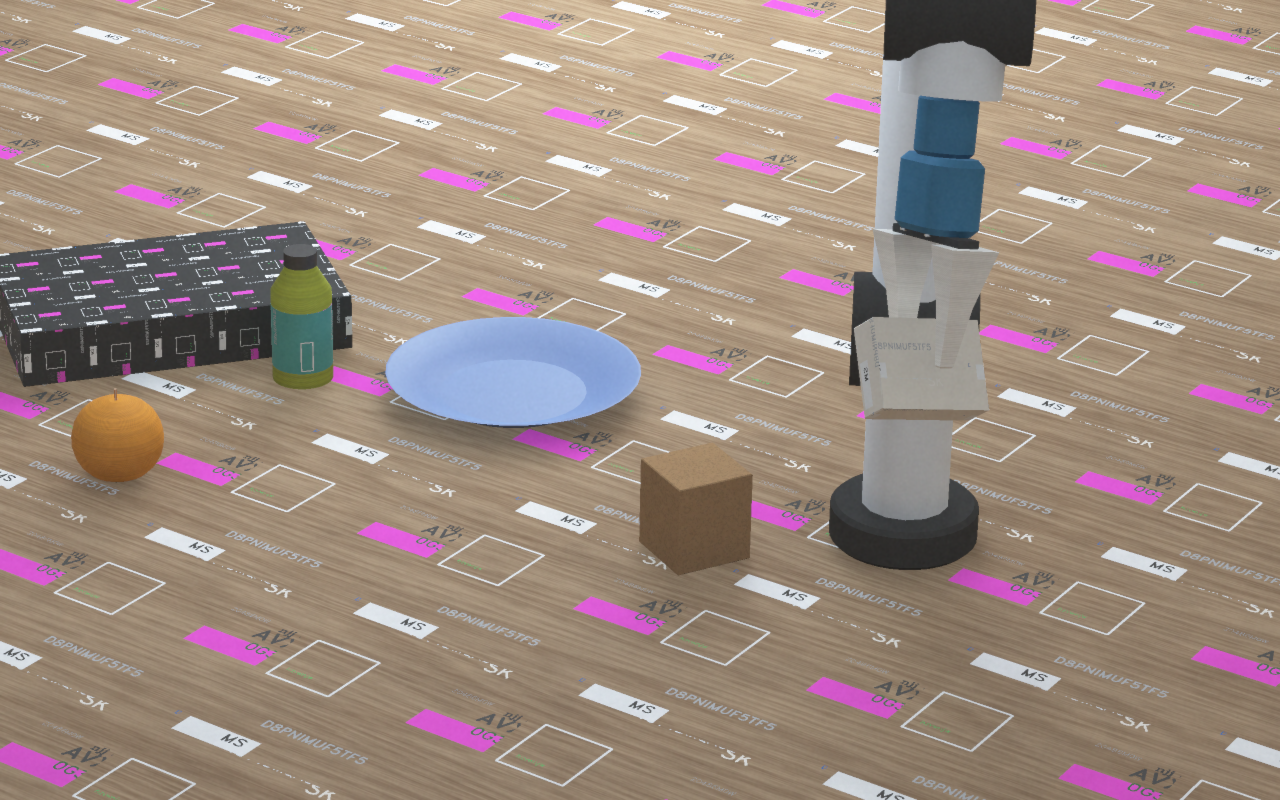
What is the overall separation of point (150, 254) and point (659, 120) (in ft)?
2.304

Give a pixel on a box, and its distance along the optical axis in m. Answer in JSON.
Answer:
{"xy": [914, 372], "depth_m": 2.522}

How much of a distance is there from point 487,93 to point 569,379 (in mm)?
743

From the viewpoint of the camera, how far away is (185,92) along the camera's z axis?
3.915 m

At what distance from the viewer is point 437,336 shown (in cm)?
330.2

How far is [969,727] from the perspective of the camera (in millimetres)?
2730

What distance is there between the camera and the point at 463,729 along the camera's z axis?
106.85 inches

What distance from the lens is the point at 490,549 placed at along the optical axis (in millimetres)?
2975

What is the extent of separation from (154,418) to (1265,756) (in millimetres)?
983

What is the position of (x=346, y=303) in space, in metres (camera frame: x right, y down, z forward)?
(-0.270, -0.089, 3.305)

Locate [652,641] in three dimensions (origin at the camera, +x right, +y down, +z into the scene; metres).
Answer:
(0.010, 0.191, 2.841)

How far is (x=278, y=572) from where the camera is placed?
9.621ft

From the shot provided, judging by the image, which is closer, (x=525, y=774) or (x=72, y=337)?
(x=525, y=774)

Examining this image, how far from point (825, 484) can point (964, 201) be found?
64.1cm

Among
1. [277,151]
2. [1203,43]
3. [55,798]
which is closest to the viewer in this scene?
[55,798]

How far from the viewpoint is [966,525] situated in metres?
2.961

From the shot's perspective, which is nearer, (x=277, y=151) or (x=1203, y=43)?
(x=277, y=151)

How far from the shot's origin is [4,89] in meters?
3.913
